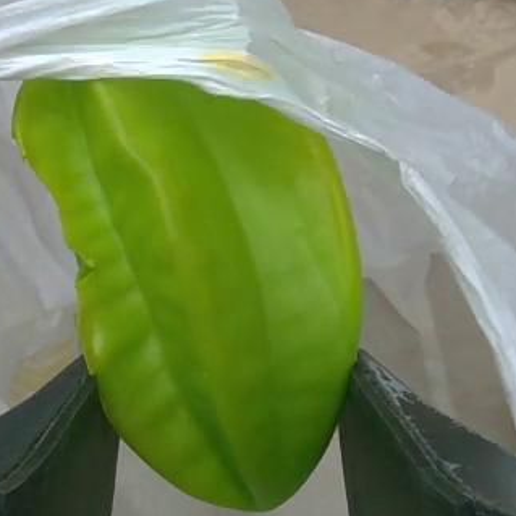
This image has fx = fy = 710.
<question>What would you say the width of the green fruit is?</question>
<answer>5.0 cm</answer>
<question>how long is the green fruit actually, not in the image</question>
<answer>7.5 cm</answer>
